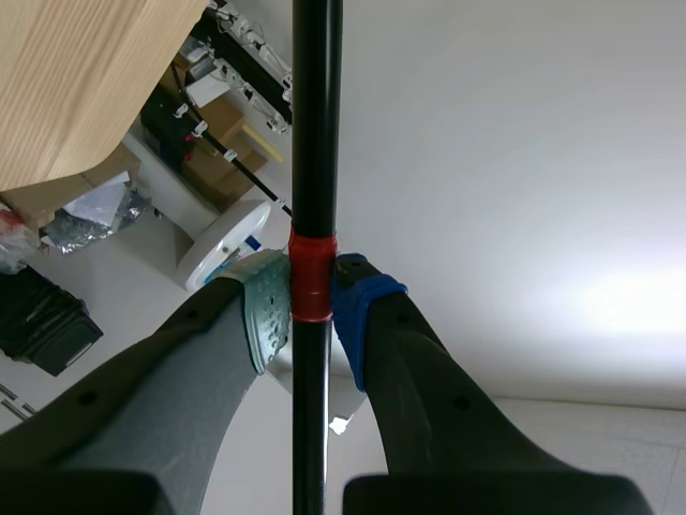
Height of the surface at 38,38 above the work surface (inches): 0.0
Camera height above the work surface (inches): 8.3
